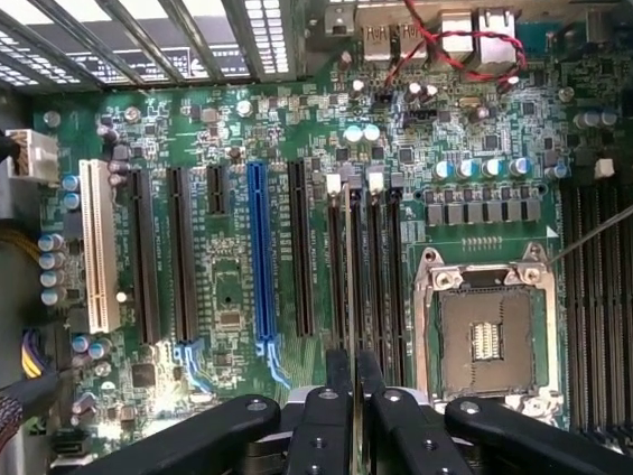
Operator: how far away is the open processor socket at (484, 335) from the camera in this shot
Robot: ~236 mm
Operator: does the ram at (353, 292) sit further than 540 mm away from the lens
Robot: no
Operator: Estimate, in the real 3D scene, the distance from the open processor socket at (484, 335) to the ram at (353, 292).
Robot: ~75 mm
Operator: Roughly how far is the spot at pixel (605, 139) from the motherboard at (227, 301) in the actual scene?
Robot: ~222 mm
